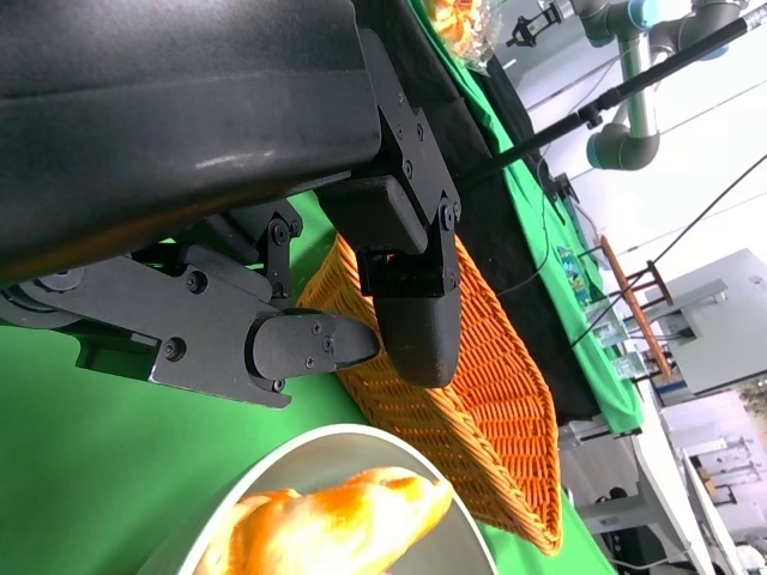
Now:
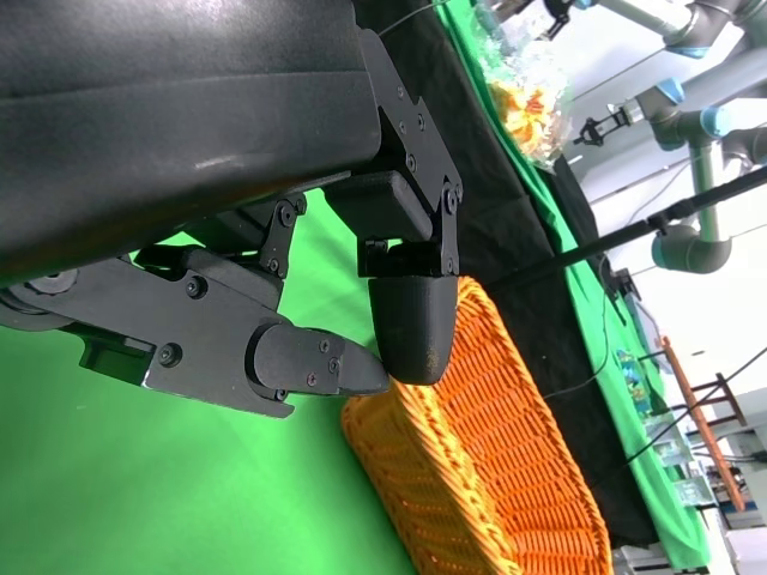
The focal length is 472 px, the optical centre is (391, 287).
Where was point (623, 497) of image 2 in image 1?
[569, 379]
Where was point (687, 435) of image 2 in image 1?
[623, 320]
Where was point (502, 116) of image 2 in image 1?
[431, 15]
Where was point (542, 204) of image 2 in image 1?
[477, 105]
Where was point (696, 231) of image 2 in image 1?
[627, 129]
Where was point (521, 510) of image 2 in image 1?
[475, 387]
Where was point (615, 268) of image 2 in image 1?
[554, 174]
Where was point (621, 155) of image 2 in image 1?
[554, 56]
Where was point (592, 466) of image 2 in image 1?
[541, 355]
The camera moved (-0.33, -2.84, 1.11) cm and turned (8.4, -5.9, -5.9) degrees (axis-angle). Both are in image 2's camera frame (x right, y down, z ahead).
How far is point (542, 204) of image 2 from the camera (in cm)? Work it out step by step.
In image 1: (477, 105)
Lens distortion: small
With the camera's turn undone = (477, 105) rotated by (-8.4, 5.9, 5.9) degrees = (538, 189)
Parallax in y = 189 - 204 = -15 px
Pixels from centre = 189 - 287 = -98 px
Depth = (focal length * move down - pixels from centre * move ahead) / parallax = (472 * (-2.84) - (-98) * 1.11) / (-15) = (-1340.48 - (-108.78)) / (-15) = -1231.7 / (-15) = 82.1 cm
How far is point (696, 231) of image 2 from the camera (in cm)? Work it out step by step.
In image 1: (627, 129)
Lens distortion: small
With the camera's turn undone = (627, 129) rotated by (-8.4, 5.9, 5.9) degrees = (694, 224)
Parallax in y = 224 - 231 = -7 px, too small to triangulate
Estimated depth ≈ 126.5 cm
